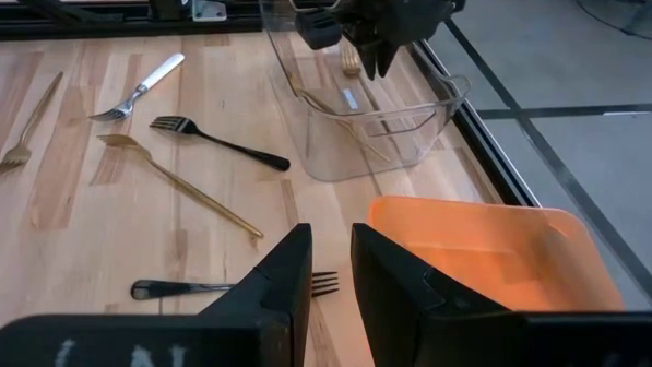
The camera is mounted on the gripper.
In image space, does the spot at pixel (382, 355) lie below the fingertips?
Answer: yes
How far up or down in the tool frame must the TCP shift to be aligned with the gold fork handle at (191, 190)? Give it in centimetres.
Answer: down: 8.6 cm
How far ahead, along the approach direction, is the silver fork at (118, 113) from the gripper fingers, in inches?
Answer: roughly 13.4 in
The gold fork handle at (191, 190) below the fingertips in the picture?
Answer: no
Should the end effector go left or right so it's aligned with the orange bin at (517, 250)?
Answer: right
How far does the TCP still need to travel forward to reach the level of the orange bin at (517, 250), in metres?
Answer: roughly 0.199 m
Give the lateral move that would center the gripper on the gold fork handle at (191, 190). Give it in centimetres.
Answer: left: 13.2 cm
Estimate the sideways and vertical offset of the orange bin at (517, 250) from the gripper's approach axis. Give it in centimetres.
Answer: right: 19.4 cm, down: 13.0 cm
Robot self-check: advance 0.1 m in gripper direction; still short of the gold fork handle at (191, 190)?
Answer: yes
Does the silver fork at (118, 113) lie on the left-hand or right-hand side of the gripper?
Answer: left
